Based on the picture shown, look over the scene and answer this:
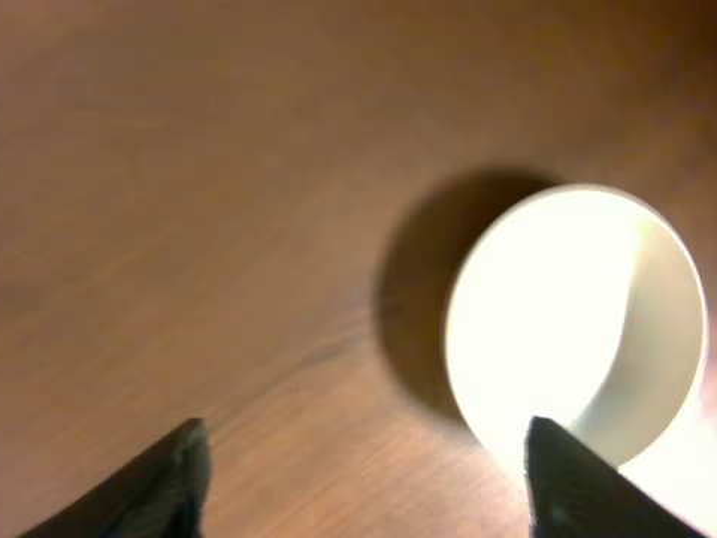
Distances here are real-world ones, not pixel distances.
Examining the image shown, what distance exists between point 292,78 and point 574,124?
0.722 feet

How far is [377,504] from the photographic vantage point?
13.77 inches

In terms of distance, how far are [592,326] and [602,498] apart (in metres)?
0.353

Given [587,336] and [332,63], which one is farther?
[587,336]

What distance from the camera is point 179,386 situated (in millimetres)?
318

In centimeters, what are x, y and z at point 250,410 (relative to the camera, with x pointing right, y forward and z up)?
(-7.3, 32.8, -9.6)

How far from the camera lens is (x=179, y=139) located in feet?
1.030

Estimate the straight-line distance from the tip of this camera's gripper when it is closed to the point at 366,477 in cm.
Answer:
27.8

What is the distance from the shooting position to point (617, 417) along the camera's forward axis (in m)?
0.366

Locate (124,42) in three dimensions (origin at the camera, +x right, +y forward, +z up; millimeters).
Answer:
(-149, 305, 144)

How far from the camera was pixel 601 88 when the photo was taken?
0.382 metres

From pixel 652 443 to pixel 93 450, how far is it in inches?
14.90

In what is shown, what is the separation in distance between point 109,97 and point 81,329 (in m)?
0.148

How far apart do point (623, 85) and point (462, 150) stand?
0.497 feet

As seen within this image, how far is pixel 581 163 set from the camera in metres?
0.380

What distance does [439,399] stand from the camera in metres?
0.358

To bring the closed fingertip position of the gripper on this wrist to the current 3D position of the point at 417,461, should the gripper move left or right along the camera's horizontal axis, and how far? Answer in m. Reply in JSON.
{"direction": "right", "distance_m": 0.044}

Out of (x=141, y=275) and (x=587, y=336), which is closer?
(x=141, y=275)

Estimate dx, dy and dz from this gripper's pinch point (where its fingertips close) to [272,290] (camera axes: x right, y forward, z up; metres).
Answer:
(-0.058, 0.235, 0.020)

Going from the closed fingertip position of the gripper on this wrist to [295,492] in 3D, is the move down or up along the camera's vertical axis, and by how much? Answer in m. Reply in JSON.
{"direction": "down", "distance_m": 0.121}

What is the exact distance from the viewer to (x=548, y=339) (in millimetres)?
375

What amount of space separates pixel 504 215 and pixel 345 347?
0.154 meters

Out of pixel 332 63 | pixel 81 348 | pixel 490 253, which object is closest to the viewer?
pixel 81 348

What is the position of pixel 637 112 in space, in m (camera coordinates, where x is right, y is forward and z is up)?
(0.226, 0.390, 0.127)

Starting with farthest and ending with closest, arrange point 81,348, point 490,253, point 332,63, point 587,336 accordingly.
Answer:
1. point 587,336
2. point 490,253
3. point 332,63
4. point 81,348

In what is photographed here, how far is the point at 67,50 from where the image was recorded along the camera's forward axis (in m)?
0.298
